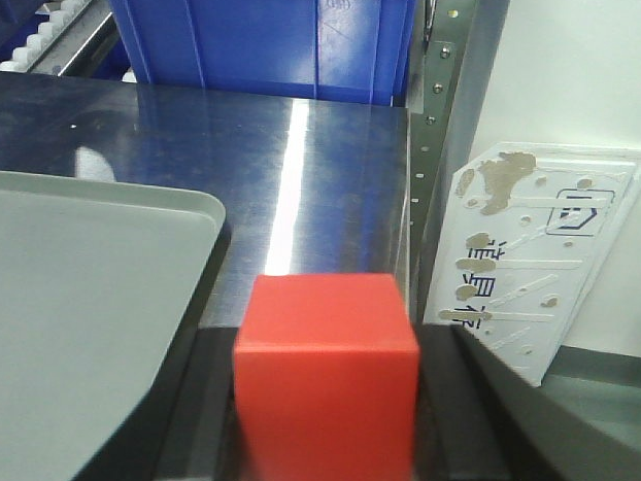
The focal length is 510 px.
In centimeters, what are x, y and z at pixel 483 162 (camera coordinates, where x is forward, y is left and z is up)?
(81.7, -26.2, 12.6)

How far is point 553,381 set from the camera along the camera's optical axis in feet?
3.859

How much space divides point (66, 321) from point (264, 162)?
8.82 inches

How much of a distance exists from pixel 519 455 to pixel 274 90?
56.6 cm

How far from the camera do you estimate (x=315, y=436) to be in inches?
3.69

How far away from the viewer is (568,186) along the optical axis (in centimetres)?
83.5

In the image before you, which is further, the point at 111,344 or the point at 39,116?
the point at 39,116

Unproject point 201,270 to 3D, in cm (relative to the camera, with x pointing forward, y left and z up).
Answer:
(35.3, 8.2, -2.0)

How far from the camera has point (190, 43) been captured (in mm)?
562

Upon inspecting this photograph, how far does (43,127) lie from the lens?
0.519m

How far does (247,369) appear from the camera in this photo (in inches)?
3.46

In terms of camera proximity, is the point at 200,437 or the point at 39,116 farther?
the point at 39,116

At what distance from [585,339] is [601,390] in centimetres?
16.1

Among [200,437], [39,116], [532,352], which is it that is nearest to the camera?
[200,437]

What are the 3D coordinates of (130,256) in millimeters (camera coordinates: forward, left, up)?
(380, 141, -12)

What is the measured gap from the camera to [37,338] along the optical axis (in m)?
0.326

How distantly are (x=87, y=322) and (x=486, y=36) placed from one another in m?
0.668

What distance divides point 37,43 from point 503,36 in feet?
2.142

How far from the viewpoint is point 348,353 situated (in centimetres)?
8.7

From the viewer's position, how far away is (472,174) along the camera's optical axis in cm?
83.2

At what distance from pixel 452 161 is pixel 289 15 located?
425 millimetres

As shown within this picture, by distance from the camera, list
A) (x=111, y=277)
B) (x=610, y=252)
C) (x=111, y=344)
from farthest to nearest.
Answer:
(x=610, y=252) → (x=111, y=277) → (x=111, y=344)
